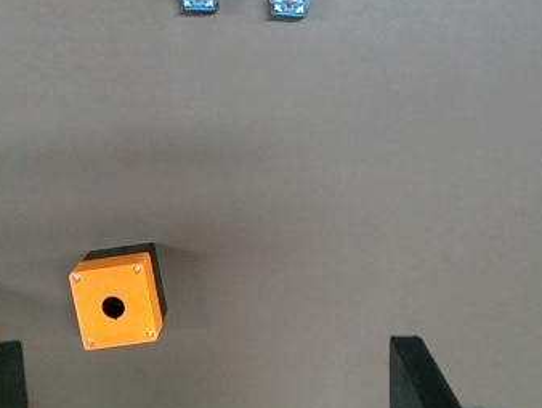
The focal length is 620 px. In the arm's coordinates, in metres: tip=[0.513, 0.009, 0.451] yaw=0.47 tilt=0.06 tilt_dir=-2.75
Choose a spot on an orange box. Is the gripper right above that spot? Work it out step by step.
Orange box: at (114, 285)
Spot straight below the gripper: (261, 131)
Gap right in the image ~ -0.138 m
Gap up in the image ~ -0.137 m
Image right, in the arm's axes = (cos(yaw), sin(yaw)) = (cos(0.47), sin(0.47)) = (0.892, 0.453)
Image up, in the arm's axes = (-sin(yaw), cos(yaw)) = (-0.453, 0.892)
Move = gap right * image right + gap up * image up = -0.138 * (0.892, 0.453) + (-0.137) * (-0.453, 0.892) = (-0.061, -0.185) m
Target = tip + move = (0.513, 0.009) + (-0.061, -0.185) = (0.452, -0.176) m
Distance to move = sqrt((-0.061)**2 + (-0.185)**2) = 0.195 m
Lined up (within 0.02 m)? 0.195 >= 0.02, so no
